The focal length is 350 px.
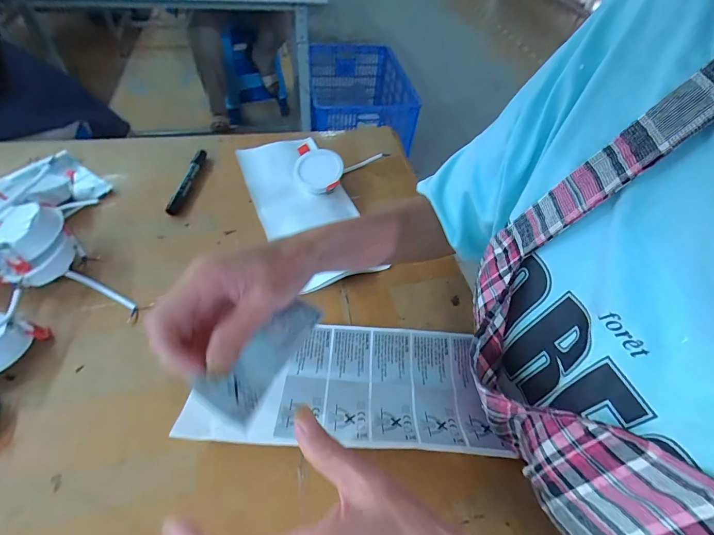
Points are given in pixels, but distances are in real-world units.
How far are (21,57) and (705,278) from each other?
1515mm

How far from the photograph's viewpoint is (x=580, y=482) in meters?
0.188

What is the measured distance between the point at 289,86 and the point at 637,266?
102.02 inches

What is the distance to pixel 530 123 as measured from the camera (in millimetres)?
244

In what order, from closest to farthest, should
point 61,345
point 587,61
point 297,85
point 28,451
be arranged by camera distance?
point 587,61, point 28,451, point 61,345, point 297,85

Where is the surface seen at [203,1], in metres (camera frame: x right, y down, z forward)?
(-0.504, -0.871, 1.159)

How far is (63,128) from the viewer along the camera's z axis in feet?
3.288

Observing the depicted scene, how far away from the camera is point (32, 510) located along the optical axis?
10.79 inches

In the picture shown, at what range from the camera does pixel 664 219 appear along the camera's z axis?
0.572 ft

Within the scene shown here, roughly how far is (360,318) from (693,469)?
0.965ft

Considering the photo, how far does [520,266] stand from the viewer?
0.237 meters

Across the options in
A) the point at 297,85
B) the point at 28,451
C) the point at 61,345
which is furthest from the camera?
the point at 297,85

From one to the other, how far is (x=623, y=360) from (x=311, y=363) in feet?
0.865

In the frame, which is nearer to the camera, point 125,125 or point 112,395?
point 112,395

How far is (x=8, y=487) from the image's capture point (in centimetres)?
28.3

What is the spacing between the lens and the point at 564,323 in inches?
8.72

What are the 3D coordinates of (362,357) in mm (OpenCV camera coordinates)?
(6, 95, 373)

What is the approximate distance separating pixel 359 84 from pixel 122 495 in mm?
2167

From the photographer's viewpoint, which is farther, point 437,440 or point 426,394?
point 426,394

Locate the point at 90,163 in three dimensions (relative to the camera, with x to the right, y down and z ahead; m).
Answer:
(-0.408, -0.160, 0.541)

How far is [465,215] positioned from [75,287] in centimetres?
43.5

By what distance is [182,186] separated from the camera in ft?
1.655

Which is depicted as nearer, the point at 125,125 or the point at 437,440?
the point at 437,440
